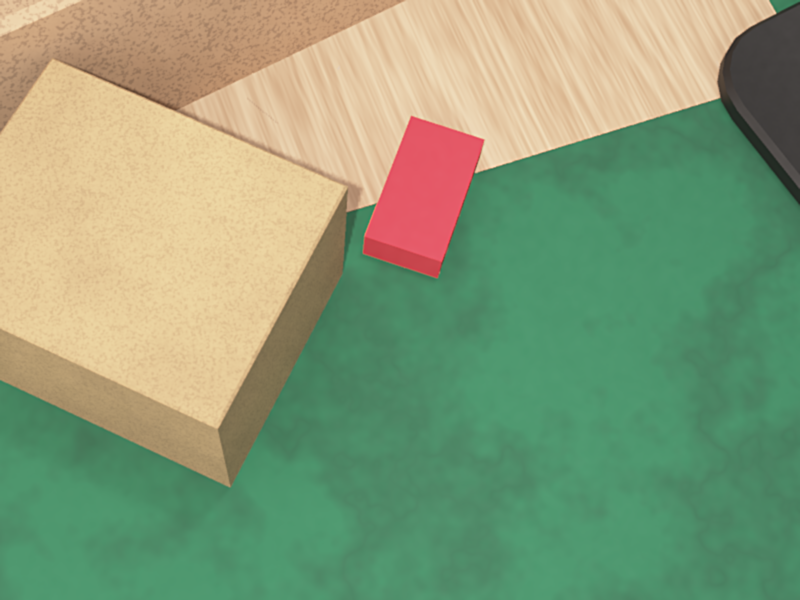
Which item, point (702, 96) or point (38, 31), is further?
point (702, 96)

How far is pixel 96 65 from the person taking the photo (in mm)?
374

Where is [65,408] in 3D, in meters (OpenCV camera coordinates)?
(-0.101, 0.033, 0.374)

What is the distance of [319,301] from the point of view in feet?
1.250

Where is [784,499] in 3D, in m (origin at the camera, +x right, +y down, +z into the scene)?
(0.119, 0.061, 0.382)

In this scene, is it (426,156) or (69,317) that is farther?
(426,156)

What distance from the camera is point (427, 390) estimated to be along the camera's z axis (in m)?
0.387

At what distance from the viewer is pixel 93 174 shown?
34.1 centimetres

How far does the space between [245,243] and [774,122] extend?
0.196 meters

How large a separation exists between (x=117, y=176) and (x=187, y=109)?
0.280 ft

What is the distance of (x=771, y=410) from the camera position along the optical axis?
1.289ft

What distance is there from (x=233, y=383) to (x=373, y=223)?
0.094 m

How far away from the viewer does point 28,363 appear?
0.343m

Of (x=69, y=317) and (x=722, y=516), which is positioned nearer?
(x=69, y=317)

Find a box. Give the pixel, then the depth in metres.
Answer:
(157, 268), 0.331 metres

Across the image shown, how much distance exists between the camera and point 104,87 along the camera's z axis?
35.2 cm

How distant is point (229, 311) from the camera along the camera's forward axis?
328mm

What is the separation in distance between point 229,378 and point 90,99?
9.3 cm
